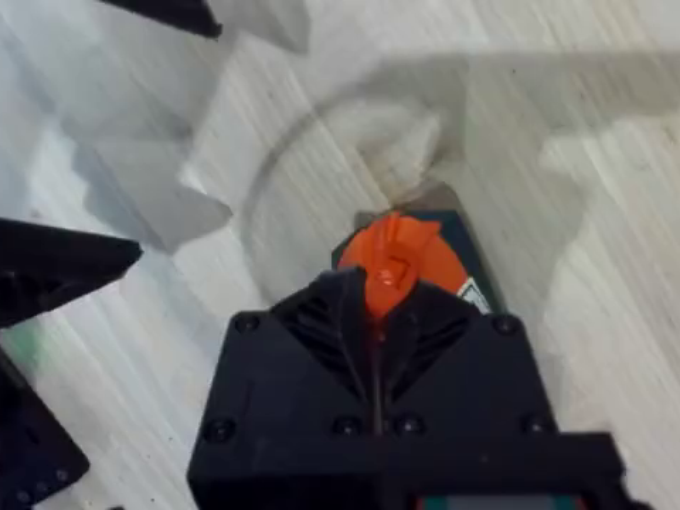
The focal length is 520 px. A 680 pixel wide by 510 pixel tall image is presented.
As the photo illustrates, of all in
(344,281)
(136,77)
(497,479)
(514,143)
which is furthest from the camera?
(136,77)

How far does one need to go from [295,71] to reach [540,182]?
149 mm

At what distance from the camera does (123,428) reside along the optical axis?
37.6 cm

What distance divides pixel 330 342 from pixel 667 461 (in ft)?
0.879

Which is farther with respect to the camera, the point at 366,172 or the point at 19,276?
the point at 366,172

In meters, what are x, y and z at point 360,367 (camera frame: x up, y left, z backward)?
(-0.033, -0.006, -0.152)

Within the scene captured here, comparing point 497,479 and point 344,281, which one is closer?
point 497,479

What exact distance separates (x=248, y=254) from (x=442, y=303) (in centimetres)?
17.4

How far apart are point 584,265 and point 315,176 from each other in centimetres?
16.2

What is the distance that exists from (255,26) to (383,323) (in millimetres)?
194

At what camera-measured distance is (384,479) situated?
4.30 inches

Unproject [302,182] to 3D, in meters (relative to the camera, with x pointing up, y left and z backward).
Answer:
(0.043, 0.022, -0.304)

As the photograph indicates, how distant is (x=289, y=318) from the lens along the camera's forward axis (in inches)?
6.71

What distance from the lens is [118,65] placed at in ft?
1.006

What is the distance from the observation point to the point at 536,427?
12.6 centimetres

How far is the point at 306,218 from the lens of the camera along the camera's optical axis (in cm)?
31.0

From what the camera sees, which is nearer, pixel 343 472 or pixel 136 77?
pixel 343 472

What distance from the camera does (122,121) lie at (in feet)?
1.034

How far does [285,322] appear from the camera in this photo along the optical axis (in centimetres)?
16.7

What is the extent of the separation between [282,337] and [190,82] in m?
0.202

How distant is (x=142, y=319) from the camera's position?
0.349 m

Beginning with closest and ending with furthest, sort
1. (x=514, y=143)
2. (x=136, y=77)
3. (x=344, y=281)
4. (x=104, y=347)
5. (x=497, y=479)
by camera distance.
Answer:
(x=497, y=479) → (x=344, y=281) → (x=514, y=143) → (x=136, y=77) → (x=104, y=347)

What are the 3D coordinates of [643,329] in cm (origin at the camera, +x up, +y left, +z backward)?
(-4.3, -17.5, -28.9)
